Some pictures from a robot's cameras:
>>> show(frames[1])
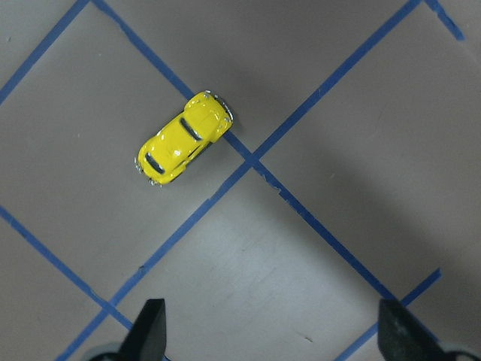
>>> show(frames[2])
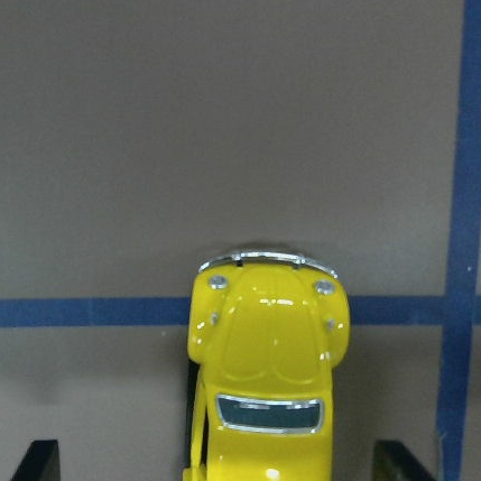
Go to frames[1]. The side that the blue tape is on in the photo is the left.
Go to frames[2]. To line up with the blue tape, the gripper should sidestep right.
